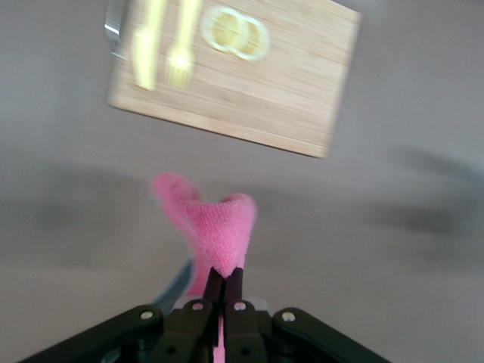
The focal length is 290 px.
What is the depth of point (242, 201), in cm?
16.6
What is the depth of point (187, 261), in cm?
46.0
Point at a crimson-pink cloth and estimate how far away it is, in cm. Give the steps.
Position in the image: (217, 228)
Endpoints: (184, 233), (256, 209)
Size in pixels = sqrt((256 - 184)**2 + (233 - 209)**2) = 76 px
True size ~ 4.3 cm
Depth = focal length * true size / size in pixels = 290 * 4.3 / 76 = 16.4 cm
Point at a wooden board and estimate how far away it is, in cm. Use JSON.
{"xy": [277, 101], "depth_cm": 45.3}
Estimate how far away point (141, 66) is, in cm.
38.8
